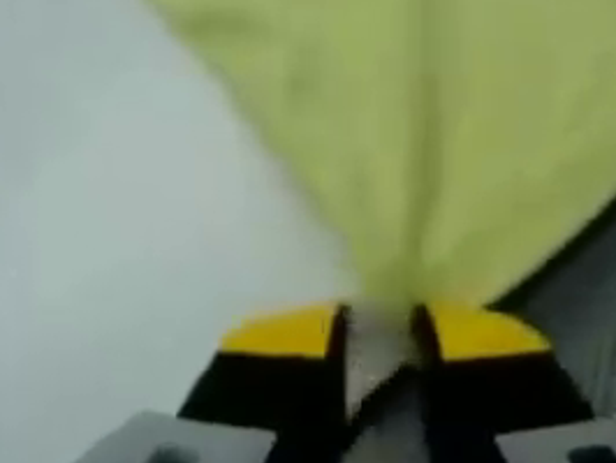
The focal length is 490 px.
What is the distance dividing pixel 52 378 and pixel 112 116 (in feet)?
0.300

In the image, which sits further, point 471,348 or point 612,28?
point 612,28

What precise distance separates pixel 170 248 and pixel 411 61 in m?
0.089

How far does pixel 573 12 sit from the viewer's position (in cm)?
12.4

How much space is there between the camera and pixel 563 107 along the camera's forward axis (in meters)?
0.125

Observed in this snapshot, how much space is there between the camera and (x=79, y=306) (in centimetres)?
14.7

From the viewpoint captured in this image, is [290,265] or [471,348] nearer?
[471,348]

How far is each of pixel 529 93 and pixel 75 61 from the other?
14.8cm

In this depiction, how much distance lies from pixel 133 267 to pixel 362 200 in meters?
0.072

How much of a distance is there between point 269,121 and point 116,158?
0.168 feet

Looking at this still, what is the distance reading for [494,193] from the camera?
5.03 inches

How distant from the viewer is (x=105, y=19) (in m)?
0.148

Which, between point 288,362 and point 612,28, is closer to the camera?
point 288,362

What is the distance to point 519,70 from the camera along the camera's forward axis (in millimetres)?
126

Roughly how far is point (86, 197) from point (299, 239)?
0.070 meters

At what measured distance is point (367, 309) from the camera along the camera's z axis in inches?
5.21

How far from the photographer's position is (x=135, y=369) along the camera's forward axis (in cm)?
14.4

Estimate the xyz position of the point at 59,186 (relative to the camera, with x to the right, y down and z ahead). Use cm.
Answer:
(-8.3, -1.0, 14.9)

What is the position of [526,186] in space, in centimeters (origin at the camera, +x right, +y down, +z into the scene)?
(6.0, -1.1, 12.6)

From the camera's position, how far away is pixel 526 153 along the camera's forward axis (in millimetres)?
126

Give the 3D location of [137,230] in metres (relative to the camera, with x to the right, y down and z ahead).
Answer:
(-0.051, 0.002, 0.144)
